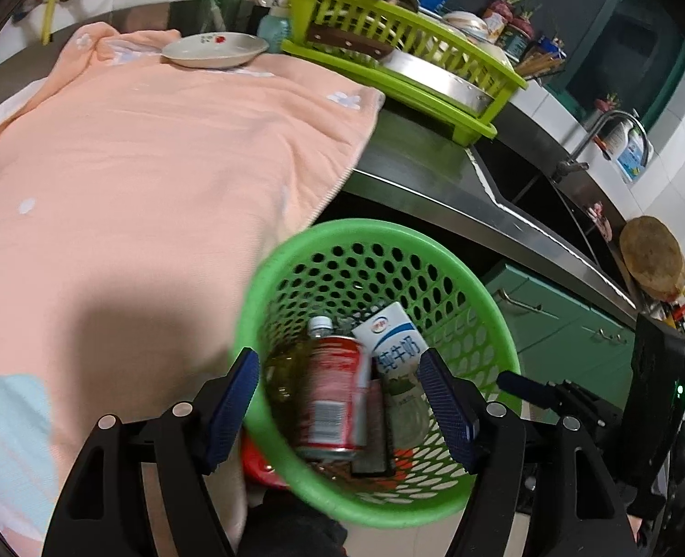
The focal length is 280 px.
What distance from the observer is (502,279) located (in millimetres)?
388

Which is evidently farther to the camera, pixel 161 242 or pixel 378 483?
pixel 378 483

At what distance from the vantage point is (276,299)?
0.232 meters

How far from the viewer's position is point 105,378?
9.5 centimetres

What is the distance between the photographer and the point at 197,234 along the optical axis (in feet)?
0.515

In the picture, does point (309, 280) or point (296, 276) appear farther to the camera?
point (309, 280)

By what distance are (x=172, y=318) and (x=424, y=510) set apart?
7.94 inches

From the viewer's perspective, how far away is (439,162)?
35.8 centimetres

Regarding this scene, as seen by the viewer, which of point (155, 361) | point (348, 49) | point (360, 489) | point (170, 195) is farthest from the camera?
point (348, 49)

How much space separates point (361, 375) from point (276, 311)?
0.315ft

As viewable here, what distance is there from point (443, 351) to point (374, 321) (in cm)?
9.8

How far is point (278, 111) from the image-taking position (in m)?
0.261

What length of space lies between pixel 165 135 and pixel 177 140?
0.017 m

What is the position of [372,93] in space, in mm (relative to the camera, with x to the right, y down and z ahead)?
(41, -247, 319)

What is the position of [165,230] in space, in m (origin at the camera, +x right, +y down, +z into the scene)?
(-0.110, -0.030, 0.150)

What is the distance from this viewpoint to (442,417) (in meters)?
0.084

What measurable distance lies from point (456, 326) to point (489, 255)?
5.26 inches

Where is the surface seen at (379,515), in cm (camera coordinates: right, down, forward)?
(2.4, 14.9, 13.0)

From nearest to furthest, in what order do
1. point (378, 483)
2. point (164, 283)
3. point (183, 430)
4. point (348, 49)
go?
point (183, 430), point (164, 283), point (378, 483), point (348, 49)

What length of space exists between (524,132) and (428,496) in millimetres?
884

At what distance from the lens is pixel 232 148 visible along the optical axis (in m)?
0.209

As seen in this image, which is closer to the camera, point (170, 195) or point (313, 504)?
point (313, 504)

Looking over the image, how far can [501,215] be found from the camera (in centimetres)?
34.3
